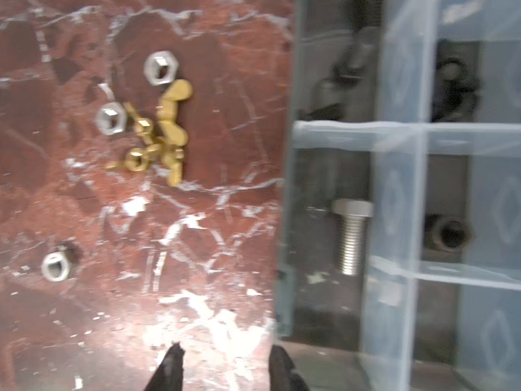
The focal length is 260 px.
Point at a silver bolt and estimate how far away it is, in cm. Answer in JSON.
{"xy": [353, 209], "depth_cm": 16.7}
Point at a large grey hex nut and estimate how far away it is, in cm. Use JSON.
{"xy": [160, 65], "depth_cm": 20.6}
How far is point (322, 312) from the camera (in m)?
0.195
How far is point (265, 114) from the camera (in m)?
0.200
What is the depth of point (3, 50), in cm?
23.6
